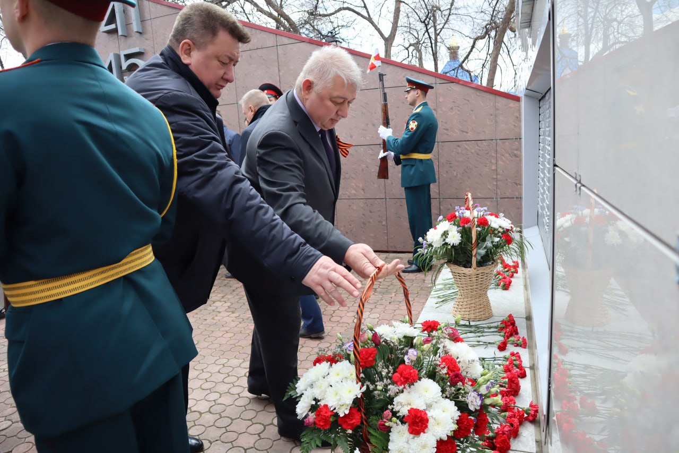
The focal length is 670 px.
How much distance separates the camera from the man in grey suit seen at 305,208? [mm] 2629
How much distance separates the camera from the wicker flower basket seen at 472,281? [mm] 3771
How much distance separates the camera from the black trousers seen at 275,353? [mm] 3023
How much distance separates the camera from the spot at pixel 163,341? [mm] 2000
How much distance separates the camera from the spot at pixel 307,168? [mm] 2835
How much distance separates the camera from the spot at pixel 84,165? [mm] 1845
